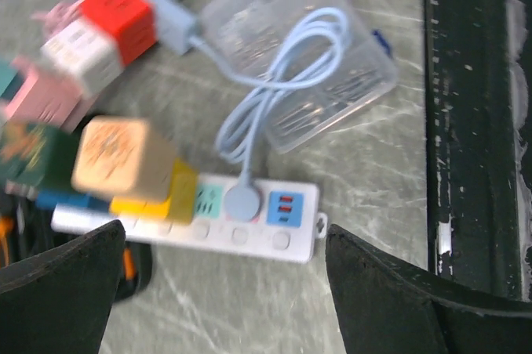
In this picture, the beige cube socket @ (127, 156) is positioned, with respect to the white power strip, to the left.
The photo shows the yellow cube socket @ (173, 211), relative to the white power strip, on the left.
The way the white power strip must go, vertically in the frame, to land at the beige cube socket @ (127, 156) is up.
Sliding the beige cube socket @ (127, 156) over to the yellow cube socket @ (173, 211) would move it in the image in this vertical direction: down.
